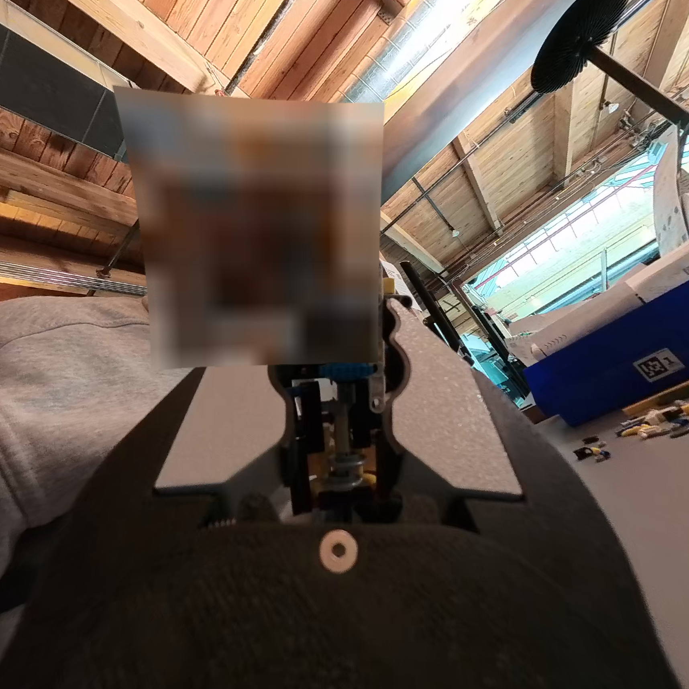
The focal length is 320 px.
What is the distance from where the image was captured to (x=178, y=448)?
7.0 cm

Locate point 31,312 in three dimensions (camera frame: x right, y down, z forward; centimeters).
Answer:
(-25.9, -2.7, 26.3)

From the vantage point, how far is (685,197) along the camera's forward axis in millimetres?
925

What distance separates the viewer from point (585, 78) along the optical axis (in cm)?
373.7

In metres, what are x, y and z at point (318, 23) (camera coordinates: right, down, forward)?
(-0.185, -2.276, 2.173)

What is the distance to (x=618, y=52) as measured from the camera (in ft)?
12.230

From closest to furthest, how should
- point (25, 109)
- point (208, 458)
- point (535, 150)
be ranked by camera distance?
point (208, 458) < point (25, 109) < point (535, 150)

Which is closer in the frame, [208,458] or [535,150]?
[208,458]

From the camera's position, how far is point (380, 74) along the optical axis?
1890 mm

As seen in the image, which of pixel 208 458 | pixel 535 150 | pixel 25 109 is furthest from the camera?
pixel 535 150

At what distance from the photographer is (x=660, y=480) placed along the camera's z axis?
0.734 feet

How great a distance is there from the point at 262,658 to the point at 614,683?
0.138 ft

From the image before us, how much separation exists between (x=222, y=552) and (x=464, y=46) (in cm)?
304.0

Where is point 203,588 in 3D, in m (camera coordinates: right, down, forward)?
(-0.020, 0.034, 0.047)

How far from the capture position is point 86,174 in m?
2.323

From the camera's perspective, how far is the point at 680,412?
0.315m

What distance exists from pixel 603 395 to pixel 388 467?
52.8 cm

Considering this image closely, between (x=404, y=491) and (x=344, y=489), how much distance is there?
6.7cm

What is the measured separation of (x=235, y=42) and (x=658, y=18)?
490.8cm

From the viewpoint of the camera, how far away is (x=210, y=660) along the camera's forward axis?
1.64 inches

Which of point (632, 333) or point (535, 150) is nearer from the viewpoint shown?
point (632, 333)
